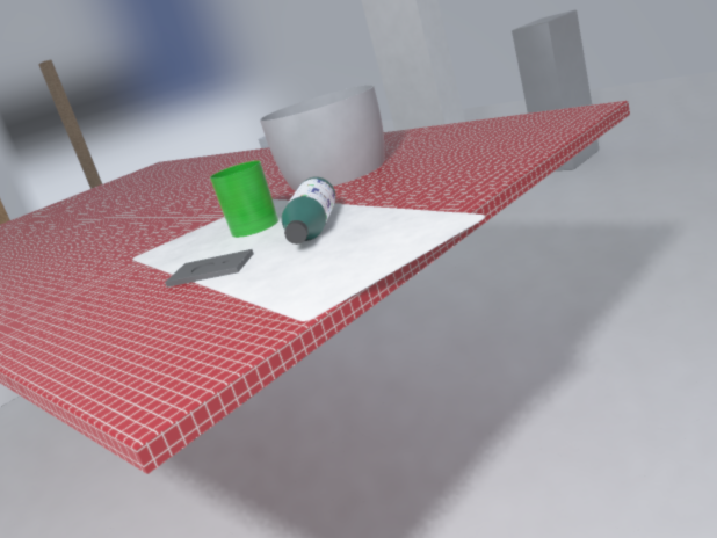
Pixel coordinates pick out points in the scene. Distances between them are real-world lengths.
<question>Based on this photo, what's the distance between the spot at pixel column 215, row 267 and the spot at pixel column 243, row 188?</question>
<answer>166 millimeters.</answer>
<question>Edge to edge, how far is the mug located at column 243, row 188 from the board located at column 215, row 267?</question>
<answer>99 millimeters.</answer>
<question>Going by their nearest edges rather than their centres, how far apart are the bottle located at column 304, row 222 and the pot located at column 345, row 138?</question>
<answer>164 millimeters.</answer>
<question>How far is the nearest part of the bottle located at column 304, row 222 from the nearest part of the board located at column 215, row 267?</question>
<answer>57 millimeters.</answer>
